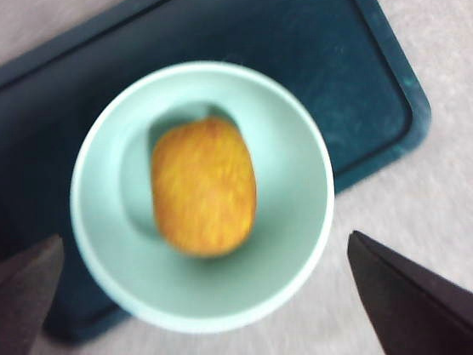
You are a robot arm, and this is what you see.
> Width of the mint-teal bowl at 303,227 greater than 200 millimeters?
No.
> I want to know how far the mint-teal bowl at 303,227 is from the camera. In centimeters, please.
19.2 centimeters.
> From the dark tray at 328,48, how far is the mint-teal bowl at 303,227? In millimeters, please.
113 millimeters.
